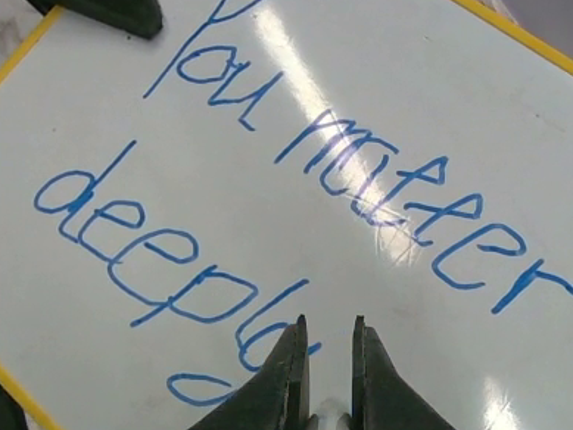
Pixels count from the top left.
What distance separates the spot at pixel (392, 186) from the camera (metres)? Roughly is fine.
Answer: about 0.26 m
please estimate depth for the spot at pixel (251, 201)
Give it in metres. Roughly is fine.
Answer: about 0.27 m
Report the point-to-point distance between the spot at pixel (339, 5) and the spot at pixel (333, 162). Give it in metres. Roughly is fine.
Answer: about 0.08 m
Is the spot at pixel (333, 162) nearer to the point the photo was taken from than the spot at pixel (9, 62)? Return a boolean.
Answer: true
